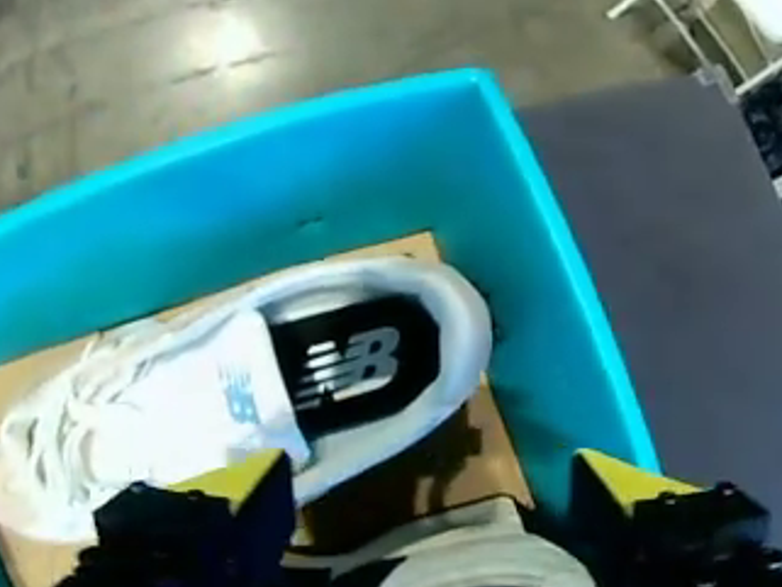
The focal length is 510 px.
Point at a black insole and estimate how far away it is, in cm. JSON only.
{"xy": [356, 361], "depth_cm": 18.4}
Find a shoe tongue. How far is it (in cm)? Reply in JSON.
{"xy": [210, 405], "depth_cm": 16.0}
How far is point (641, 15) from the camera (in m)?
1.486
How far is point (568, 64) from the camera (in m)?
1.362
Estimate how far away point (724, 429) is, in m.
0.329
